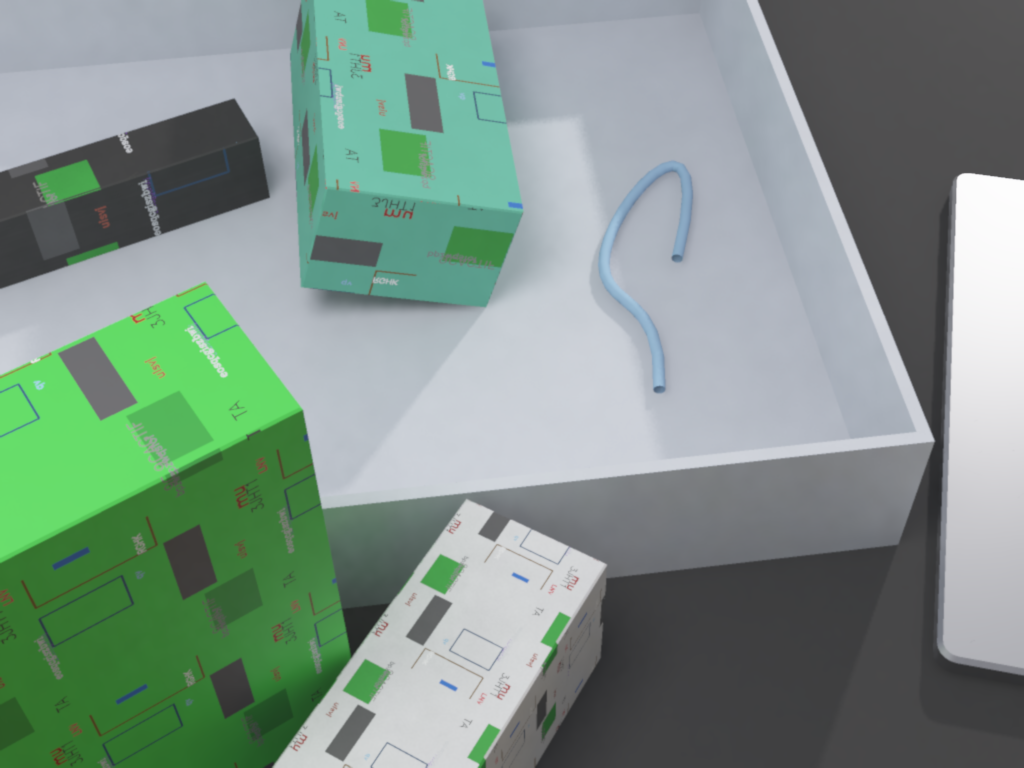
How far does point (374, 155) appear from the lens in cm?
67.7

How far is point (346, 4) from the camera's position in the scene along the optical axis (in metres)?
0.751

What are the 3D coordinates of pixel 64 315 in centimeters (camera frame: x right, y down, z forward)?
(-22.7, -3.5, 72.7)

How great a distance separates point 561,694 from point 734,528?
0.108 meters

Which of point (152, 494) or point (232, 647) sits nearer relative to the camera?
point (152, 494)

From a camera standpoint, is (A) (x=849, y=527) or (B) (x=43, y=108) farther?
(B) (x=43, y=108)

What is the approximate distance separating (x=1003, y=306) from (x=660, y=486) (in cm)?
24.1

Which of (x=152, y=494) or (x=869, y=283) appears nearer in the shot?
(x=152, y=494)

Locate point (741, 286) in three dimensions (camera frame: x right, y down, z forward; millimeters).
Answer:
(118, -50, 736)

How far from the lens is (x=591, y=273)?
74.3 cm

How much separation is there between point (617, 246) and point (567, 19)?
0.195 metres

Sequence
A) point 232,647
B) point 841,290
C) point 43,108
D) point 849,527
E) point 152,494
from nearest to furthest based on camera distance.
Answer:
1. point 152,494
2. point 232,647
3. point 849,527
4. point 841,290
5. point 43,108

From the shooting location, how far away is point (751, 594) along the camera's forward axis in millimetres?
621

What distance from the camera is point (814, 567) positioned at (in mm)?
630

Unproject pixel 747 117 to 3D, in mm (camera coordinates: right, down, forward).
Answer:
(131, -148, 797)

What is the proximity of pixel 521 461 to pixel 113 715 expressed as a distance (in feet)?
0.833

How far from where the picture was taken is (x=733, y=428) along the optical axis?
676 mm

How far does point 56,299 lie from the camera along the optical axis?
28.93 inches

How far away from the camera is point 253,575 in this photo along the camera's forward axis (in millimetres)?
455

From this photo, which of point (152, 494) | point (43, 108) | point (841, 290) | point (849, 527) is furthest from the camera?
point (43, 108)

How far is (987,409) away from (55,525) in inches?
17.61

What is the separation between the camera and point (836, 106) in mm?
832

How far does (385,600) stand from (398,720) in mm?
117
